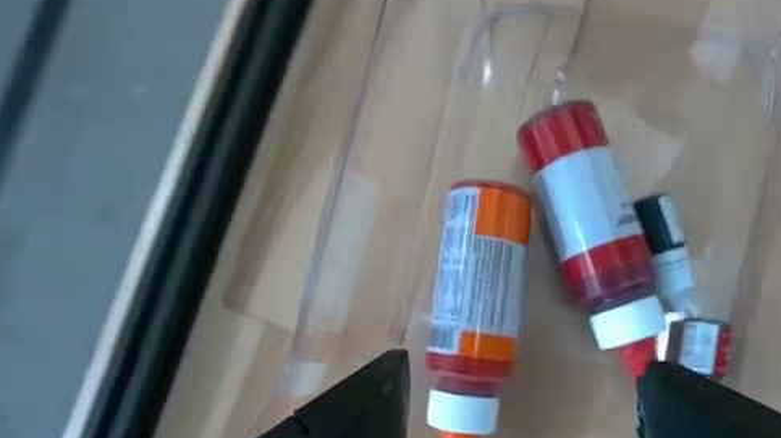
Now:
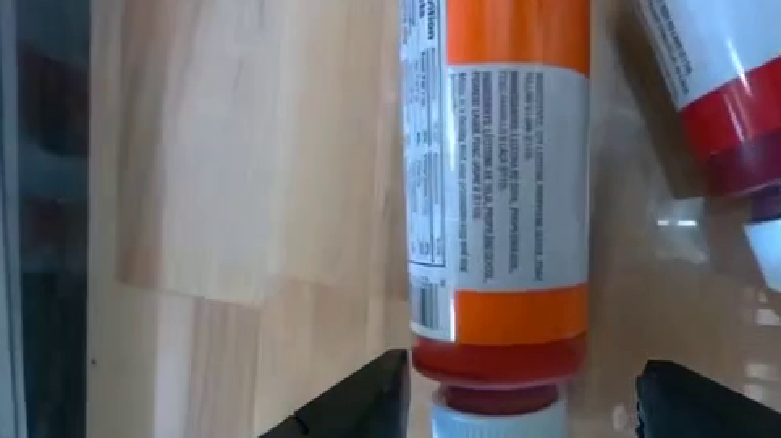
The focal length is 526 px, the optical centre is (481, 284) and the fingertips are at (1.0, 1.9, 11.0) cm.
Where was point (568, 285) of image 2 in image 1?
[512, 336]
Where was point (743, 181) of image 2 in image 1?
[588, 293]
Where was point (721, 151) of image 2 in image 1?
[579, 280]
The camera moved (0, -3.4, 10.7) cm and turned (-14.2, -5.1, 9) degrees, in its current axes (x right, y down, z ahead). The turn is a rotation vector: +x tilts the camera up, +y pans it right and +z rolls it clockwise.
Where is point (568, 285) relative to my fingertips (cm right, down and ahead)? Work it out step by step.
In image 1: (512, 336)
Lens distortion: small
With the camera's turn undone = (512, 336) rotated by (14.2, 5.1, -9) degrees = (557, 196)
Disparity in y = 196 − 285 = -89 px
Pixels from centre = 196 − 284 = -88 px
Depth = (focal length × move down − pixels from centre × move ahead) ÷ disparity = (526 × (-3.4) − (-88) × 10.7) ÷ (-89) = (-1788.4 − (-941.6)) ÷ (-89) = -846.8 ÷ (-89) = 9.5 cm
Right of the camera = (x − centre x) × depth ÷ focal length = (568 − 481) × 9.5 ÷ 526 = 1.6 cm
Down from the camera = (y − centre y) × depth ÷ focal length = (285 − 284) × 9.5 ÷ 526 = 0.0 cm
Offset = (right, down, depth) − fingertips = (1.6, 0.0, 9.5) − (1.0, 1.9, 11.0) = (0.6, -1.9, -1.5) cm
If I closed now, would that point be between the fingertips? no
